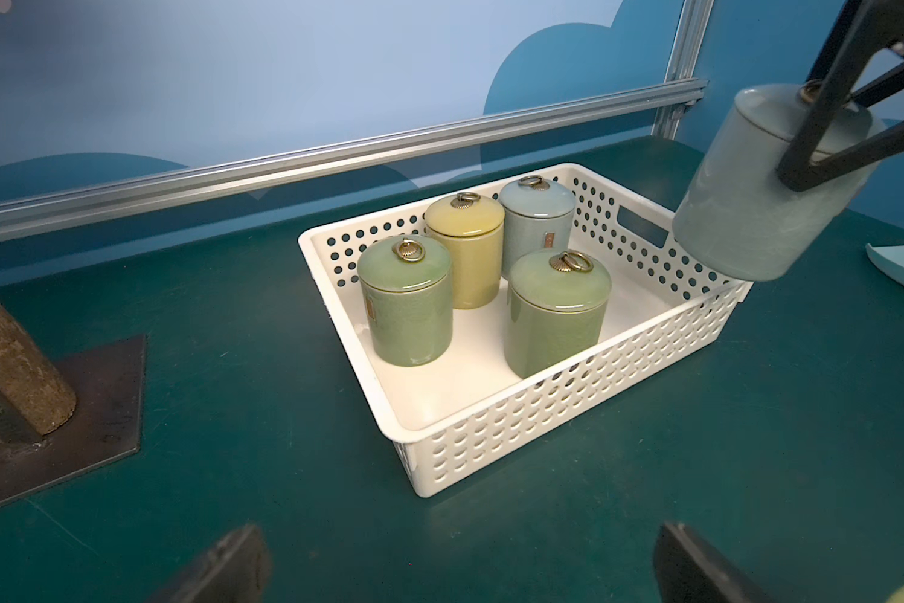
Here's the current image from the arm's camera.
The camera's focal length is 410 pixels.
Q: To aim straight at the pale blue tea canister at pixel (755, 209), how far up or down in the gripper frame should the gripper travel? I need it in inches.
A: up by 1.0
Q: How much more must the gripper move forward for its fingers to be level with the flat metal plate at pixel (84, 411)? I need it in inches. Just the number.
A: 7.3
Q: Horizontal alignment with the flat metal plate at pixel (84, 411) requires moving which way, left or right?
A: left
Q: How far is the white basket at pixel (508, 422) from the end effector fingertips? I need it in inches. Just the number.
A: 6.7
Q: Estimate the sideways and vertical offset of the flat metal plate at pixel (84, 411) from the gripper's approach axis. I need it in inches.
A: left by 11.8, down by 5.1
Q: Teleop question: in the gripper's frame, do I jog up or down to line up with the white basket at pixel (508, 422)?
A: down
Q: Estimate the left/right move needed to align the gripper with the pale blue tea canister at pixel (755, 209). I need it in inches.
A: right by 6.5
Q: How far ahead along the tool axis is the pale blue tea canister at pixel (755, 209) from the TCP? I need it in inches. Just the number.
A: 6.4
